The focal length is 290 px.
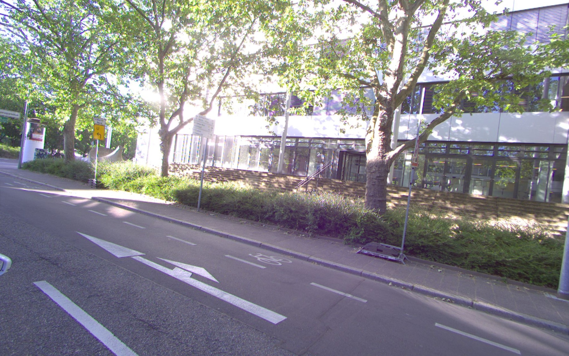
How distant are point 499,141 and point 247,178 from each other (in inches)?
615

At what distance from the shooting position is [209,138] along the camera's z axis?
37.1 ft

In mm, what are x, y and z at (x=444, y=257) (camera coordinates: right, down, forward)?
(3880, 1695, 7154)

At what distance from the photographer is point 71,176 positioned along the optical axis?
57.1ft

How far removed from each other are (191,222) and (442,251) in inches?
281

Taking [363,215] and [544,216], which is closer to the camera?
[363,215]

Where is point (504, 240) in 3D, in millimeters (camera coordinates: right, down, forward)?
(5503, 1312, 7370)

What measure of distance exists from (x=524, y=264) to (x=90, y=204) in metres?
13.0

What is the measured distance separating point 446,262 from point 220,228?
6152mm

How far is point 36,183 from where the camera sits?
15119 mm

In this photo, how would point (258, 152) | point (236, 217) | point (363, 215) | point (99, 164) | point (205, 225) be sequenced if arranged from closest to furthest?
point (363, 215)
point (205, 225)
point (236, 217)
point (99, 164)
point (258, 152)

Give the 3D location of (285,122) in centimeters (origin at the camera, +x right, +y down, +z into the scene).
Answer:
(-2, -422, 2041)

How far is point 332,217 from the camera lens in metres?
8.64

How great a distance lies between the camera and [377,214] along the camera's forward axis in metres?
8.42

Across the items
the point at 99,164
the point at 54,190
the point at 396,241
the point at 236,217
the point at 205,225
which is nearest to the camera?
the point at 396,241

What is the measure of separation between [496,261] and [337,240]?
3.76 m

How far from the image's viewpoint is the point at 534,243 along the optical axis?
6887 millimetres

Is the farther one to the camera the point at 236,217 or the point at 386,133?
the point at 236,217

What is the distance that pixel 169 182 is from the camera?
1361 centimetres

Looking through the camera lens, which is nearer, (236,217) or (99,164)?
(236,217)

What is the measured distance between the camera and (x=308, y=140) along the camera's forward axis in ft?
96.0

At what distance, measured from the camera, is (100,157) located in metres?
18.6

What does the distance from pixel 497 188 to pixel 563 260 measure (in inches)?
625
